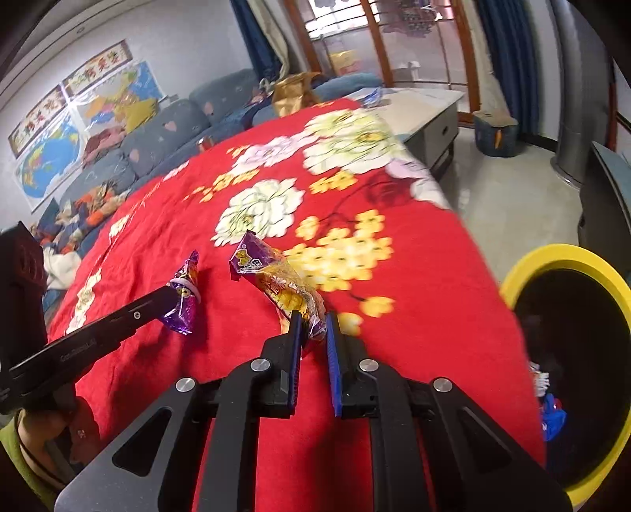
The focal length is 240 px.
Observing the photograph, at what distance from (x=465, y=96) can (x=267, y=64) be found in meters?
1.88

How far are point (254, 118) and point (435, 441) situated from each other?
6.897 ft

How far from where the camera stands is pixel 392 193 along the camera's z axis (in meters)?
0.19

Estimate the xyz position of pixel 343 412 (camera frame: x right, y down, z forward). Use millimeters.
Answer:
(9, 47, 63)

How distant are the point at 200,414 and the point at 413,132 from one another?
31.90 inches

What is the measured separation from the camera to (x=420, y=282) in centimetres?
13.6

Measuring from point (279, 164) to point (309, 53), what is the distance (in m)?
2.54

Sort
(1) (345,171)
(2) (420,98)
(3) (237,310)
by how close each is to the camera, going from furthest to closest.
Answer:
(2) (420,98) > (1) (345,171) > (3) (237,310)

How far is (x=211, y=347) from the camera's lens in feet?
0.50

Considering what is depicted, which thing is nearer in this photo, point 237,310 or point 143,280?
point 237,310

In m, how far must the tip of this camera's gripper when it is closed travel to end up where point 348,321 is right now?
0.02

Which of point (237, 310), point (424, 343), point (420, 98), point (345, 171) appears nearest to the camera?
point (424, 343)

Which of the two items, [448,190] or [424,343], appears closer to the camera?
[424,343]

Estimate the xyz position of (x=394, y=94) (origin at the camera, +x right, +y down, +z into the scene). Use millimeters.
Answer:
(435, -881, 1024)

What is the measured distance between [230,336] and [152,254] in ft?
0.69

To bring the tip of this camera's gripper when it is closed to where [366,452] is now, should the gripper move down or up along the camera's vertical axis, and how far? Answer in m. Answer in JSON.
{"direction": "down", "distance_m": 0.051}

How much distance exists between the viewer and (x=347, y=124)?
0.35 meters

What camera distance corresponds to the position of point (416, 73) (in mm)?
1511

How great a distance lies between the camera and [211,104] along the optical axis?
2073mm

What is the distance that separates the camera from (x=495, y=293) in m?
0.12

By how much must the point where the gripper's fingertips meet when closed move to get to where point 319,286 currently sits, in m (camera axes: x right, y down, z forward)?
(0.003, -0.018, 0.028)

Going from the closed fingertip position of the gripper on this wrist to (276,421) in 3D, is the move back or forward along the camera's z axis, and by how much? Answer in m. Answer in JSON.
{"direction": "back", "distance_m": 0.025}

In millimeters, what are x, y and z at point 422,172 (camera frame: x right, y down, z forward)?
(108, -85, 211)

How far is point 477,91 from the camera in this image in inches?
47.05

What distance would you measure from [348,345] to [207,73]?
3330 mm

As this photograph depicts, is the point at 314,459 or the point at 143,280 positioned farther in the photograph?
the point at 143,280

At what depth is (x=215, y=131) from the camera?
1.78 meters
